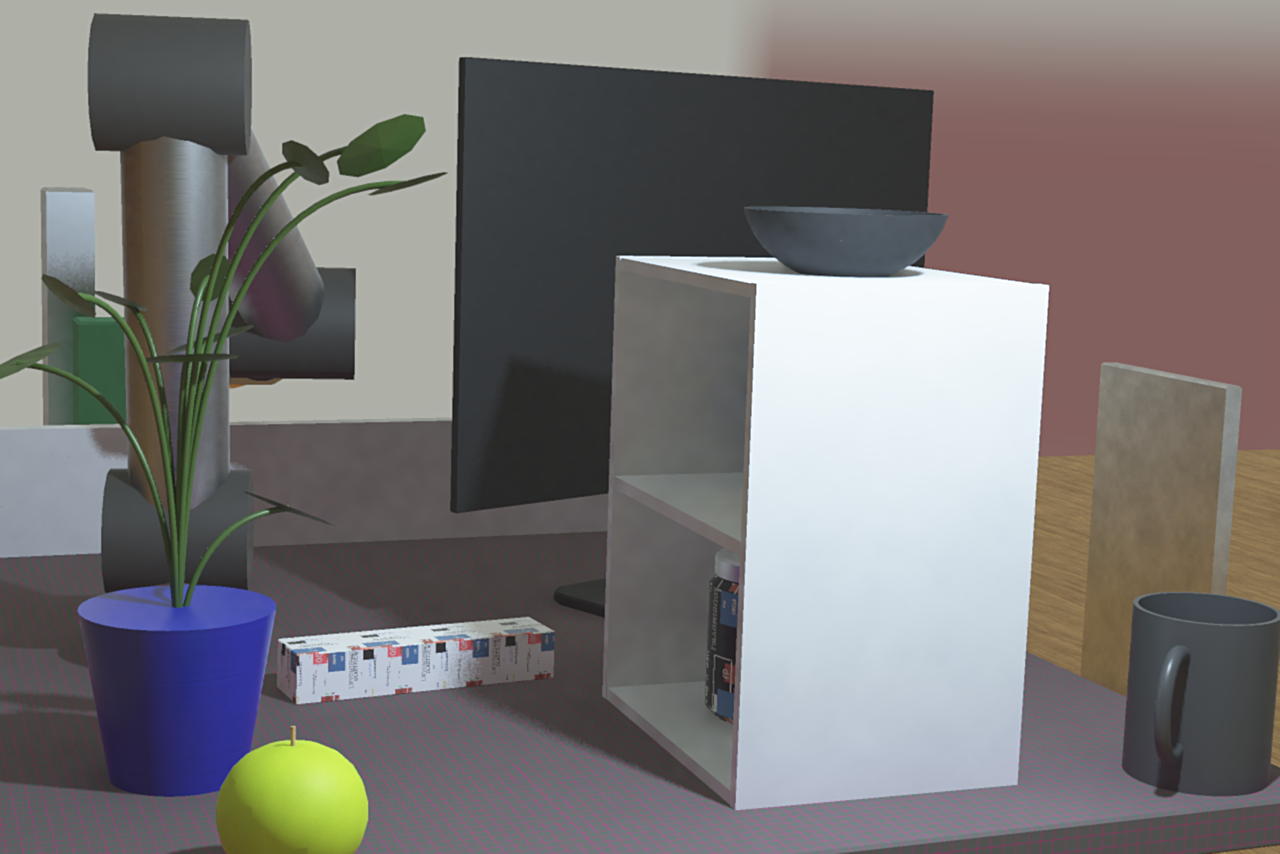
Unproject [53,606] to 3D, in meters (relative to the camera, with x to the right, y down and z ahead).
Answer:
(-0.475, 0.145, 1.572)

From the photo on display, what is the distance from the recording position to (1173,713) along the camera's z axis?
3.922 feet

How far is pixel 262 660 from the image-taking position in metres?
1.15

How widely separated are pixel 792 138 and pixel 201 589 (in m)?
0.70

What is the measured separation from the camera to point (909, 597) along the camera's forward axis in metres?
1.16

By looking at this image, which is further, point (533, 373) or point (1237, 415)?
point (1237, 415)

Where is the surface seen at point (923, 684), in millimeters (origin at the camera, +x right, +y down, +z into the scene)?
(171, 155, 1170)

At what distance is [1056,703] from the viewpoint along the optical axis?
138.7 cm

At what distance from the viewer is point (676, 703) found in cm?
132.5

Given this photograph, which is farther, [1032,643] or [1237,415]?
[1032,643]

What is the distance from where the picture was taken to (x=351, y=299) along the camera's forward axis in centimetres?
156.6

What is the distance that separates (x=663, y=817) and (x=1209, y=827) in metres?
0.33

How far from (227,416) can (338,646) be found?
0.19 meters

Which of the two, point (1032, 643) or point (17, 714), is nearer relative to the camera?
point (17, 714)

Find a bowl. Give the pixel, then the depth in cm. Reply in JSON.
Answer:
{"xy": [845, 238], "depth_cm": 115.0}

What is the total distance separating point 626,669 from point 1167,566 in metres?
2.42

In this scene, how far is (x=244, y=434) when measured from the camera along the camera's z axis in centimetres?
180.9

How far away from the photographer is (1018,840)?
3.685ft
